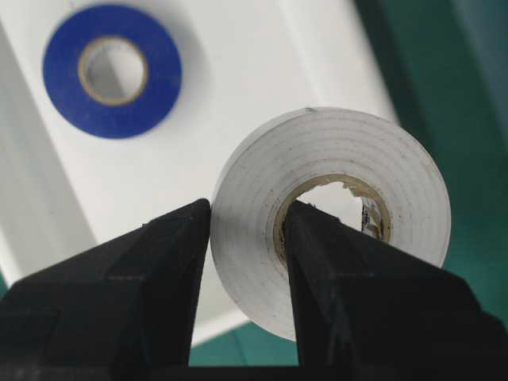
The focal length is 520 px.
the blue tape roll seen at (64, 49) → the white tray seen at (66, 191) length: 0.078 metres
